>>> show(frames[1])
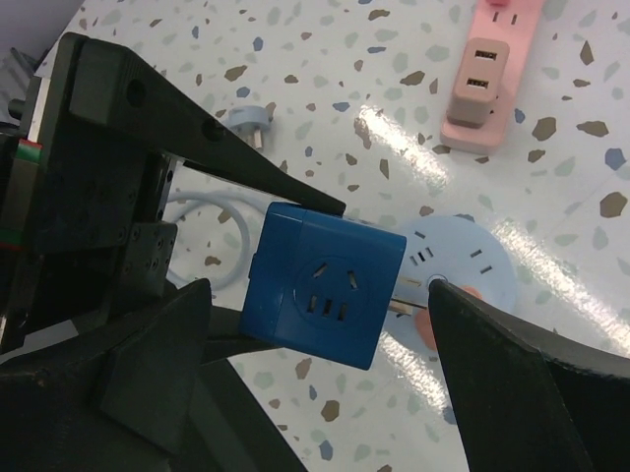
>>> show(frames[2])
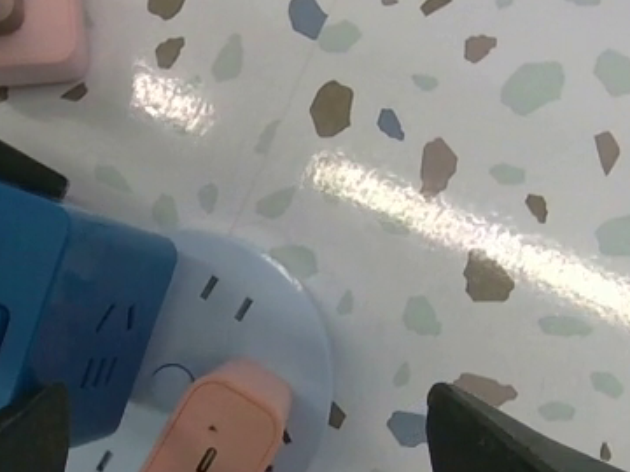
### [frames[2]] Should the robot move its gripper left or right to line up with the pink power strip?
Left

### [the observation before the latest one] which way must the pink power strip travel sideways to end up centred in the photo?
Left

